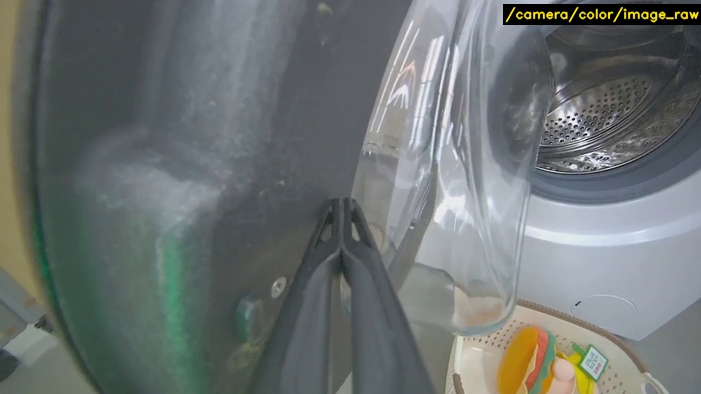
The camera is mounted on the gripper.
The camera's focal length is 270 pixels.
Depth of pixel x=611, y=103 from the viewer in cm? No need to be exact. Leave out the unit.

61

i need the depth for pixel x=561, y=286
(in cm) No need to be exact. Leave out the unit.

54

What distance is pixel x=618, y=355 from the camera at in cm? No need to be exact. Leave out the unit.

42

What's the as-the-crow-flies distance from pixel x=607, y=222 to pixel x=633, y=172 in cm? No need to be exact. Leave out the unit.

10

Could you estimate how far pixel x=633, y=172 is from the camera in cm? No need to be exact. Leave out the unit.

42

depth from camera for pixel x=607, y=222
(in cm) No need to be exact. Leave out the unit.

45

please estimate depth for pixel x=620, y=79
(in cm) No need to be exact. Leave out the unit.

58

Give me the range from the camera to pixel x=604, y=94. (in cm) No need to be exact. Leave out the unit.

61

